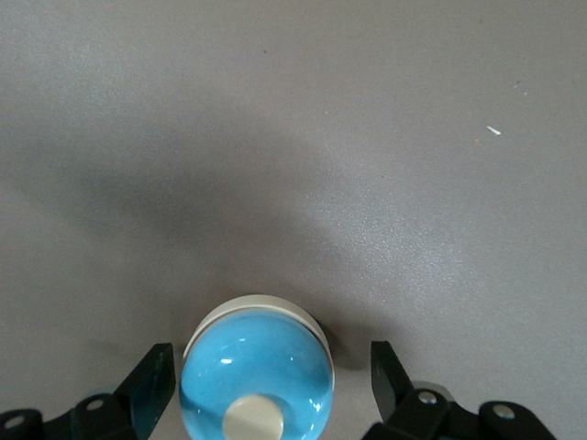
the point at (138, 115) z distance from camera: 14.9cm
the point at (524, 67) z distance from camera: 15.1cm
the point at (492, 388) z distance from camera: 15.6cm
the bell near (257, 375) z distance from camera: 11.6cm
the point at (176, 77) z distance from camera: 14.8cm
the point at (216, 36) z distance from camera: 14.8cm
